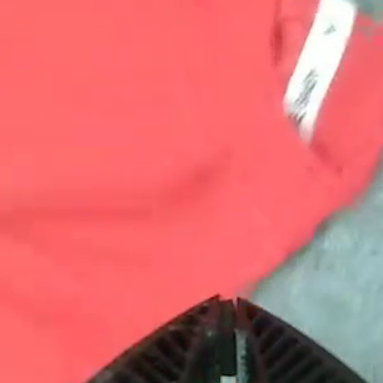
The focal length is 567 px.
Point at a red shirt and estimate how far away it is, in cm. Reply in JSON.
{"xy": [59, 170], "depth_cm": 18.1}
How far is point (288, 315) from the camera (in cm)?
20.5
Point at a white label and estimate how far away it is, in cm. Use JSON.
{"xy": [318, 59], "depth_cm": 17.1}
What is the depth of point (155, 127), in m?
0.178
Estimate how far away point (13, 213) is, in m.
0.186
